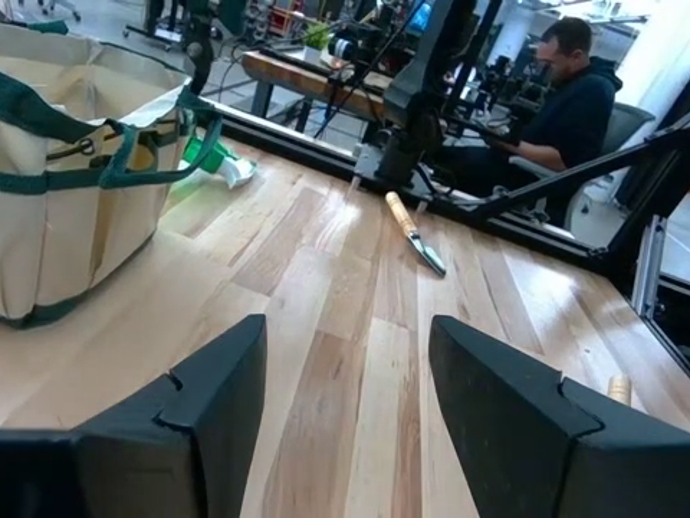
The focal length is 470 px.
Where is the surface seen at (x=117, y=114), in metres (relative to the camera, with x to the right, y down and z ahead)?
(-0.184, -0.116, 0.361)

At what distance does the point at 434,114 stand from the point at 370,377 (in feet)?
1.485

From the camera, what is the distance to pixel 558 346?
20.11 inches

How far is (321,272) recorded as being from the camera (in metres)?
0.469

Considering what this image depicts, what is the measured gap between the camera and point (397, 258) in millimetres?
564

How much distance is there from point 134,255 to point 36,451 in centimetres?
38.5

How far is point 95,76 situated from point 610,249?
2.456 ft

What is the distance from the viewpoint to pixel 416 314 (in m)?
0.463

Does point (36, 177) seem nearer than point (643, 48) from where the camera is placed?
Yes

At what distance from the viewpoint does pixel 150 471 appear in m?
0.044

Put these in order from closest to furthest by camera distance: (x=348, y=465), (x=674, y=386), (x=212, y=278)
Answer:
(x=348, y=465) → (x=212, y=278) → (x=674, y=386)

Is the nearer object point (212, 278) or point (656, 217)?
point (212, 278)

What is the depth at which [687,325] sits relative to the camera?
79.5 centimetres

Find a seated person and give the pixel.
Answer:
(571, 100)

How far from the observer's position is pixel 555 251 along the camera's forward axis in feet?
2.529

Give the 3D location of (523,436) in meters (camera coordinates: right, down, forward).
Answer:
(0.026, 0.026, 0.070)

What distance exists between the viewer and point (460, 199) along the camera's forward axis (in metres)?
0.790

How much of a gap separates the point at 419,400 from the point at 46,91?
0.363 meters
